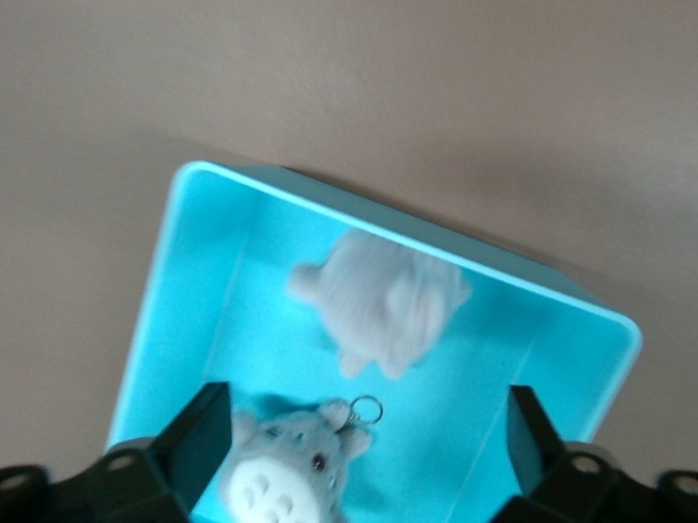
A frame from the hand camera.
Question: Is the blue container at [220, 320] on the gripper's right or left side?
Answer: Hmm, left.

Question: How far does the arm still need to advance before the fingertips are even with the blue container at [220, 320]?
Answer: Approx. 18.9 cm.

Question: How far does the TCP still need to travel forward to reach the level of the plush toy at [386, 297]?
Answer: Around 10.8 cm forward.

